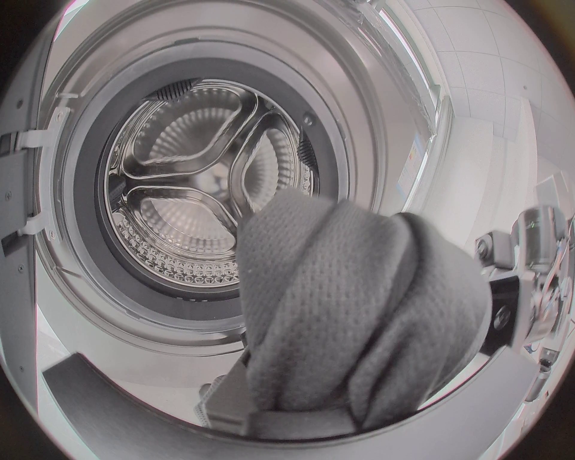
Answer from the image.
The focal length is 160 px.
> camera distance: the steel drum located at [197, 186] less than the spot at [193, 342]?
No
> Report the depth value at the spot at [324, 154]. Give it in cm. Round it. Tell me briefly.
The depth of the spot at [324, 154] is 17 cm.
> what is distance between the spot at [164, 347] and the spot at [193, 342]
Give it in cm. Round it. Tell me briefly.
From the spot at [164, 347] to the spot at [193, 342] it is 5 cm.
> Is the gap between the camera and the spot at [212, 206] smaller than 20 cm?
No
